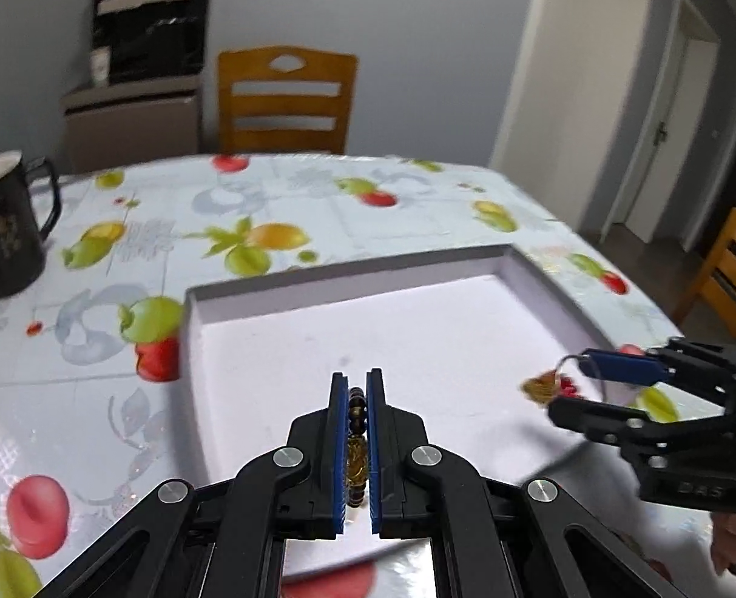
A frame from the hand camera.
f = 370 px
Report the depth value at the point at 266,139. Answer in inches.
40.3 in

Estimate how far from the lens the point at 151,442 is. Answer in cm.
18.3 cm

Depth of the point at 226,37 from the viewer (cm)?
96.1 cm

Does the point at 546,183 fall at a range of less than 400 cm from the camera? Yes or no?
Yes

